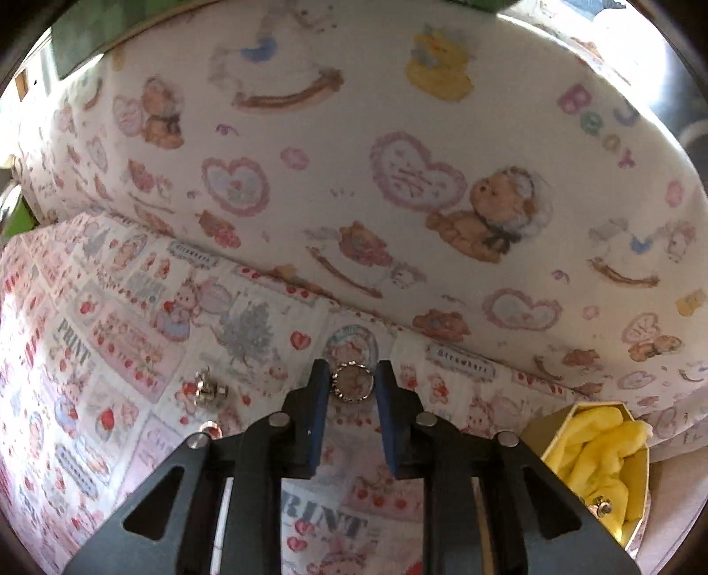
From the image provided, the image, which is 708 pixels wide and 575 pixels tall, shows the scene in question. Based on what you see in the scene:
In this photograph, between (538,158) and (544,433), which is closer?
(538,158)

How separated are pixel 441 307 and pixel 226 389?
10.9 cm

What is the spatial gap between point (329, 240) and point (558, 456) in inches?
5.93

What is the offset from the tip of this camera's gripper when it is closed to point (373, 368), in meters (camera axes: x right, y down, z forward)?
(0.010, -0.002, 0.002)

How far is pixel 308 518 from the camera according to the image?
0.090m

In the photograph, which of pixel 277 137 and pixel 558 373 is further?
pixel 558 373

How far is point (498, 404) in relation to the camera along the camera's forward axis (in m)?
0.127

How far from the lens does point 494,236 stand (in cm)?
7.7

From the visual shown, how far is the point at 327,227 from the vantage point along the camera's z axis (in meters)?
0.104

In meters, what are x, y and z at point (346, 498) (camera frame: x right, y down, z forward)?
(-0.003, 0.090, 0.097)

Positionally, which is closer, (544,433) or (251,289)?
(544,433)

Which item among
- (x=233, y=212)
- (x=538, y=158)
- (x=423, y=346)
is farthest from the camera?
(x=423, y=346)

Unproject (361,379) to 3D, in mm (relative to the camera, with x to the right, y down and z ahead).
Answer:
(5, 39, 128)

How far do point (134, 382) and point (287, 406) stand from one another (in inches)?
3.79

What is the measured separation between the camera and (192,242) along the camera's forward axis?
15.0 centimetres

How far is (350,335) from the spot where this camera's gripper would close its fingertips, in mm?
20

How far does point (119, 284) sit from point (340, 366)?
157 millimetres

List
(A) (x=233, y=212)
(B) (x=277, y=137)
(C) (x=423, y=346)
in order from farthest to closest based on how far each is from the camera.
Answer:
1. (C) (x=423, y=346)
2. (A) (x=233, y=212)
3. (B) (x=277, y=137)

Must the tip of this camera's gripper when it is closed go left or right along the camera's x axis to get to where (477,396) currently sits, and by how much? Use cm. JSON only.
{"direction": "right", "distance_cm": 6.6}

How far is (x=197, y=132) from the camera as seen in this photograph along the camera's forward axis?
0.256 feet

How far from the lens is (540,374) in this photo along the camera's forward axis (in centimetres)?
13.2

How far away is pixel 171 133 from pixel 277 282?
9.8cm

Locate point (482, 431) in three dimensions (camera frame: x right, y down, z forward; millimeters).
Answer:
(69, 71, 119)

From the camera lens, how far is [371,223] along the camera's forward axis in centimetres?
9.4

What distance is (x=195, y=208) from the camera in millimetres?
119

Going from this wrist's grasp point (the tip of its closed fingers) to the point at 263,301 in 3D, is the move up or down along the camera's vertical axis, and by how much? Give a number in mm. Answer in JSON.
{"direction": "up", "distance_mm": 35}

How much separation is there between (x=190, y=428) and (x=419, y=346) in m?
0.125
